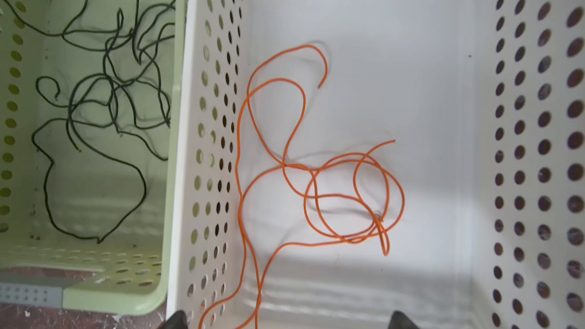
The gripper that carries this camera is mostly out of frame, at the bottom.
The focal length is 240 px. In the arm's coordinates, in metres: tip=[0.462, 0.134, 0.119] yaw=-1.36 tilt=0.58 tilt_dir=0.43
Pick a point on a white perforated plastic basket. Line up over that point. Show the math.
White perforated plastic basket: pixel (476, 67)
Spot straight below the gripper: (304, 264)
Error right in the image ≈ 0.134 m
Error up in the image ≈ 0.145 m
Image right, in the arm's axes = (cos(yaw), sin(yaw)) = (cos(-1.36), sin(-1.36)) = (0.209, -0.978)
Image up, in the arm's axes = (-sin(yaw), cos(yaw)) = (0.978, 0.209)
Move = error right × image right + error up × image up = 0.134 × (0.209, -0.978) + 0.145 × (0.978, 0.209) = (0.170, -0.101) m
New position = tip + move = (0.462, 0.134) + (0.170, -0.101) = (0.632, 0.033) m
Length of the move = √(0.170² + (-0.101)²) = 0.198 m
Already lined up (within 0.02 m)? 0.198 ≥ 0.02, so no
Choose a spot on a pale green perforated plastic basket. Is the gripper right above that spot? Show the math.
Pale green perforated plastic basket: pixel (6, 237)
Spot straight below the gripper: (304, 264)
Error right in the image ≈ -0.269 m
Error up in the image ≈ 0.016 m
Image right, in the arm's axes = (cos(yaw), sin(yaw)) = (cos(-1.36), sin(-1.36)) = (0.209, -0.978)
Image up, in the arm's axes = (-sin(yaw), cos(yaw)) = (0.978, 0.209)
Move = error right × image right + error up × image up = -0.269 × (0.209, -0.978) + 0.016 × (0.978, 0.209) = (-0.041, 0.266) m
New position = tip + move = (0.462, 0.134) + (-0.041, 0.266) = (0.421, 0.400) m
Length of the move = √((-0.041)² + 0.266²) = 0.269 m
Lined up (within 0.02 m)? 0.269 ≥ 0.02, so no
